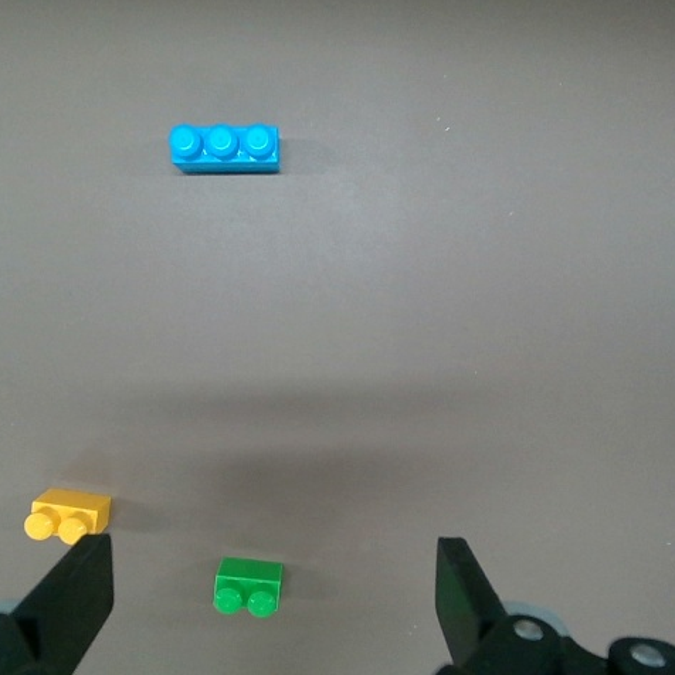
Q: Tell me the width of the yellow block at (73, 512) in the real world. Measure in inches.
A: 3 in or so.
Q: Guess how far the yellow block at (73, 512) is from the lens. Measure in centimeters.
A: Close to 52 cm.
